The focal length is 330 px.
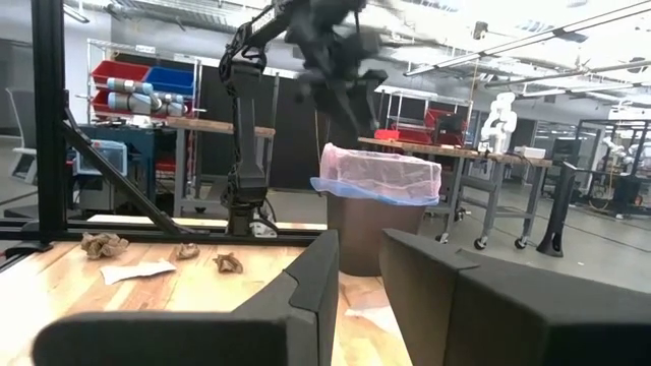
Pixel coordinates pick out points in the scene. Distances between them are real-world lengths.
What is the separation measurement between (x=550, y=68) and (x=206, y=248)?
669.9cm

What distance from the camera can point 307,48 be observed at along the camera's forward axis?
49.5 centimetres

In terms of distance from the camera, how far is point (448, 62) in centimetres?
562.1

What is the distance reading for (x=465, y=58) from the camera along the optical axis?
18.235ft

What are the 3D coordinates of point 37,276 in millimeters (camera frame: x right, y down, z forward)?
(-464, 144, 522)

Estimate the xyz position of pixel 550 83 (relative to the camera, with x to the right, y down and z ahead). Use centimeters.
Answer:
(389.2, -177.1, 566.7)

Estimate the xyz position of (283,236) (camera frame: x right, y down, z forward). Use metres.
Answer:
(-0.103, 0.120, 0.783)

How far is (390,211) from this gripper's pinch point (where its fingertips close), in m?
0.513

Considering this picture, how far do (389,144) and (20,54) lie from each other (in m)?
5.256

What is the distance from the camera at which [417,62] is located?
221.41 inches

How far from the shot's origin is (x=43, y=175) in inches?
24.49

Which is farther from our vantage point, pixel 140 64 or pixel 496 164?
pixel 140 64

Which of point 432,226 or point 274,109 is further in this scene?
point 274,109

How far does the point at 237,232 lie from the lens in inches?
29.36

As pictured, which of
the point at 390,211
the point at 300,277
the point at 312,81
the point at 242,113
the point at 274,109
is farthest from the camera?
the point at 274,109

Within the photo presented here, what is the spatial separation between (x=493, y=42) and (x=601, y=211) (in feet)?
11.230

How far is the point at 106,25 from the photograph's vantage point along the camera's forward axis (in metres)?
4.856

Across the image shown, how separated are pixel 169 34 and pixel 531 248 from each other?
5955 mm

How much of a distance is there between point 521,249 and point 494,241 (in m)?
0.269

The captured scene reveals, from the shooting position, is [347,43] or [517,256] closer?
[347,43]

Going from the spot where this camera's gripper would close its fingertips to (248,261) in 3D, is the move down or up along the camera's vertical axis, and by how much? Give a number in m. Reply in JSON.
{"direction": "down", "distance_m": 0.135}

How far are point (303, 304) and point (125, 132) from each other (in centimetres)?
277.3

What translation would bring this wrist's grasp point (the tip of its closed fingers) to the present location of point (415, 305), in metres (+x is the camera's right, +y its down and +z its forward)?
(0.009, 0.007, -0.038)

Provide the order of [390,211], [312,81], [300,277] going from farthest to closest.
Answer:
1. [390,211]
2. [312,81]
3. [300,277]

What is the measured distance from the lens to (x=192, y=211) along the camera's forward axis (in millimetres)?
2988

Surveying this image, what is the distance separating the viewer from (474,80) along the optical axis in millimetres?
5642

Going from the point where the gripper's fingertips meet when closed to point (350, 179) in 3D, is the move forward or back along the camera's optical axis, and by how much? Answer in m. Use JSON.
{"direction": "forward", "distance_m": 0.486}
